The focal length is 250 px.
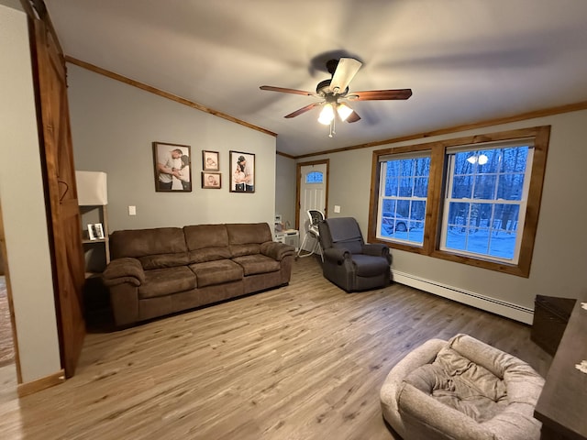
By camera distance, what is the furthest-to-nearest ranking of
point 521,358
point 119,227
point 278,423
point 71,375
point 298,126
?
point 298,126
point 119,227
point 521,358
point 71,375
point 278,423

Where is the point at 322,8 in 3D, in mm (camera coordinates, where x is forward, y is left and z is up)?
(1606, -185, 1354)

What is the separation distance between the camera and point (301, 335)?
2477mm

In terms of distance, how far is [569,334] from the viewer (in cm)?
131

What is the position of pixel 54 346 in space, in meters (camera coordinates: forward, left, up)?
(1.78, 1.69, -0.89)

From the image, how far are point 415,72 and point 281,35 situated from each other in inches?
47.8

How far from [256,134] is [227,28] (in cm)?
232

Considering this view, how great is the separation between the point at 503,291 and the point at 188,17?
415cm

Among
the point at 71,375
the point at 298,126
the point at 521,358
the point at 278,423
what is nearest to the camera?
the point at 278,423

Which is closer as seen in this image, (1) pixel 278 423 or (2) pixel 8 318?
(1) pixel 278 423

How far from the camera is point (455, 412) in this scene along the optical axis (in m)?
1.17

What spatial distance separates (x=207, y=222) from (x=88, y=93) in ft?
6.78

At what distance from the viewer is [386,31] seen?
1.73 meters

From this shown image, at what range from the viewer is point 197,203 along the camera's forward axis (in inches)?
149

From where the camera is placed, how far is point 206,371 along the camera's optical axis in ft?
6.44

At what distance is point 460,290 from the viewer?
10.7ft

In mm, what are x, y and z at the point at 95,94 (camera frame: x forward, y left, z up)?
(2918, 2299, 1456)

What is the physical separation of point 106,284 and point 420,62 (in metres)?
3.37

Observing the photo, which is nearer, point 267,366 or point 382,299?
point 267,366

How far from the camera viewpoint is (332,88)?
7.06ft

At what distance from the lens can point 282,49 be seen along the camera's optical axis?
2100 millimetres

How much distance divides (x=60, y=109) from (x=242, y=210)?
2477mm

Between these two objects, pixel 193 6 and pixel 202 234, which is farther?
pixel 202 234
